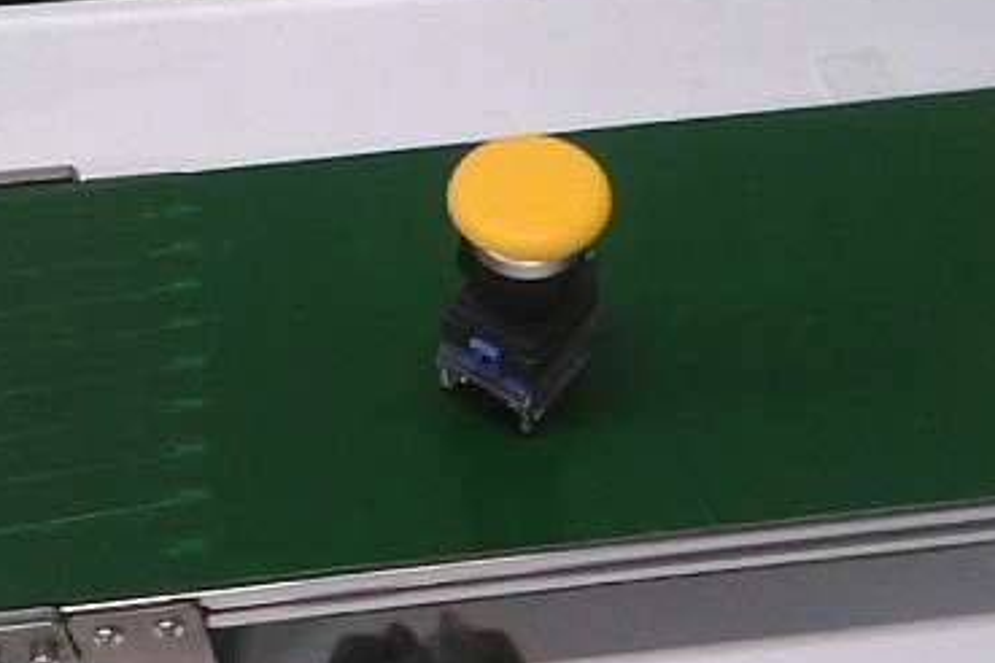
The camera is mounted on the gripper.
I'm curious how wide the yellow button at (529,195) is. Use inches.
That'd be about 1.5 inches.
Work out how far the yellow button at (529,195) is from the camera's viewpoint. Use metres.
That's 0.302 metres.
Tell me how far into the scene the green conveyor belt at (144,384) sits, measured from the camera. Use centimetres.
I'd estimate 36.9 centimetres.
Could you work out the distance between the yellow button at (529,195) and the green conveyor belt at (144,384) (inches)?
roughly 5.1 inches
